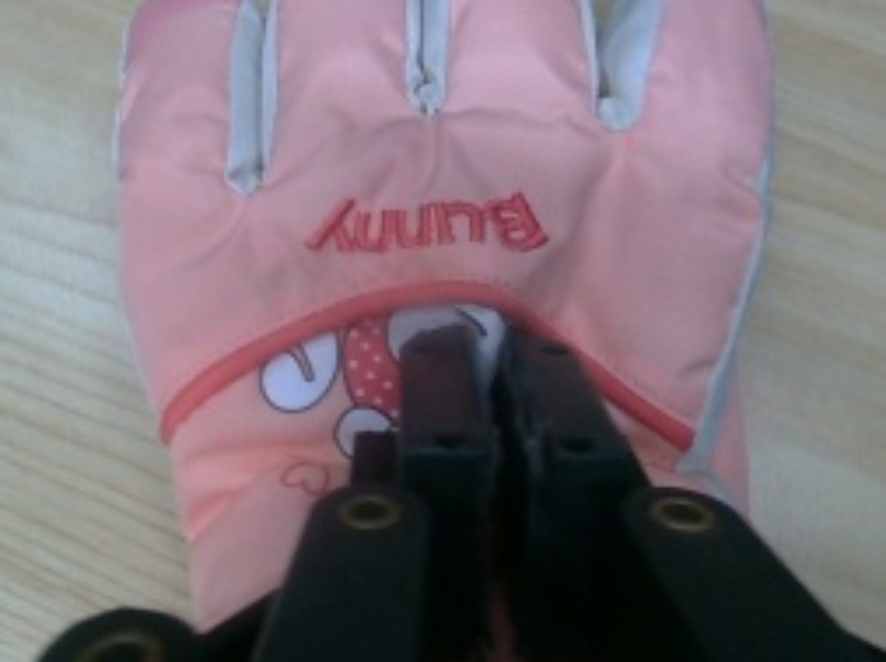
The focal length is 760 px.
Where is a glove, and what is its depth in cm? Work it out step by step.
Pixel: (425, 155)
Edge pixels: (124, 283), (751, 283)
Span in pixels = 751 - 124 = 627 px
Physical span ≈ 9.3 cm
Depth = focal length * physical span / span in pixels = 760 * 9.3 / 627 = 11.3 cm
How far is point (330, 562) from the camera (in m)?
0.065
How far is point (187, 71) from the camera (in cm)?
12.2
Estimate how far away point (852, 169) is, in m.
0.164
